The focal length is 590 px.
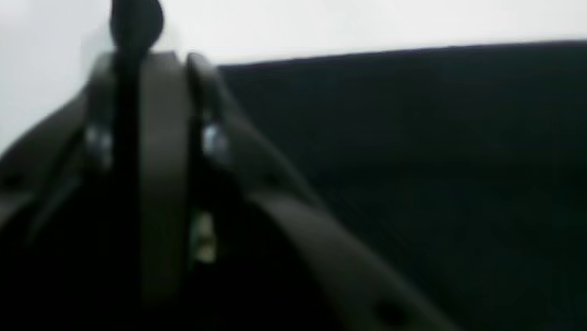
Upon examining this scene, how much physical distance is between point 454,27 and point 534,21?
1.5 cm

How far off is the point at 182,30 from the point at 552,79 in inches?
3.28

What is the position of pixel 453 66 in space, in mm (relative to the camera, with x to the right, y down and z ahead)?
(33, -22, 140)

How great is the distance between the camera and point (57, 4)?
127 millimetres

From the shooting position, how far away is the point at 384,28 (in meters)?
0.13

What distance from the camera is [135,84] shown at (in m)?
0.10

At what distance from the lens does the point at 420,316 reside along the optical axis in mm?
69

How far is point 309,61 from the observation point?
0.13 meters

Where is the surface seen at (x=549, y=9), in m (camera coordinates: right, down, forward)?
(0.051, -0.033, 0.135)

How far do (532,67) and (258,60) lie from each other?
0.06m

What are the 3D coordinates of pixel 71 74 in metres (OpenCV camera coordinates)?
(-0.050, -0.020, 0.126)

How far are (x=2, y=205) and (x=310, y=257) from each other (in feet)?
0.13

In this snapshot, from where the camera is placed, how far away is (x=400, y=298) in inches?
2.79

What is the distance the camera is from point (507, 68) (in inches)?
5.74

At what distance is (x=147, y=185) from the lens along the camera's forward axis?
0.10m

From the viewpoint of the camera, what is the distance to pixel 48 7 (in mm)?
127
